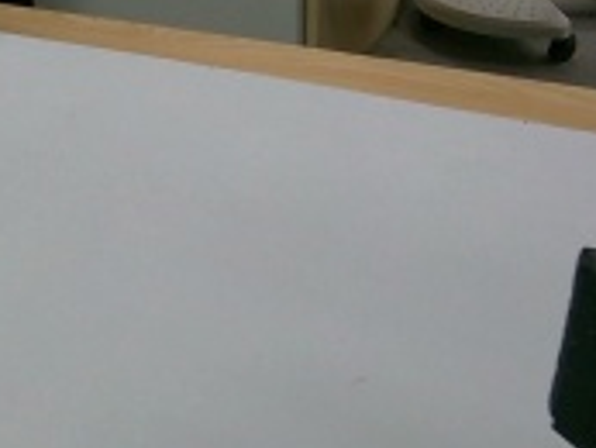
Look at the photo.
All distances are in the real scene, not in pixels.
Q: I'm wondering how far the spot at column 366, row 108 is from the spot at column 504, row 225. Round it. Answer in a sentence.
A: Between the spot at column 504, row 225 and the spot at column 366, row 108, the distance is 5in.
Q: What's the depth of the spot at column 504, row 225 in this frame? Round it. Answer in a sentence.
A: Along the camera's viewing axis, the spot at column 504, row 225 is 14in out.
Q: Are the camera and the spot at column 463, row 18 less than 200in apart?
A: Yes.
